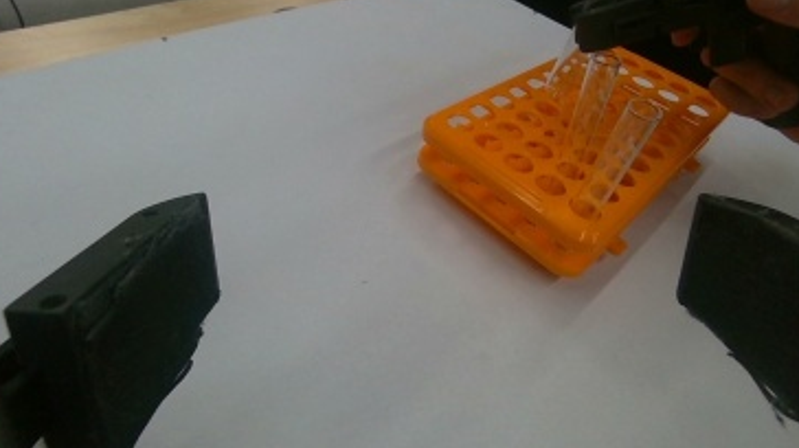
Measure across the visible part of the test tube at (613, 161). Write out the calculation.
True size ~ 6.8 cm
Opposite edges: (581, 216), (650, 101)
Size in the image = sqrt((650 - 581)**2 + (216 - 101)**2) = 134 px
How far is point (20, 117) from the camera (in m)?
0.304
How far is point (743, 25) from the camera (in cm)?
24.5
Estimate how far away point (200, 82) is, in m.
0.363
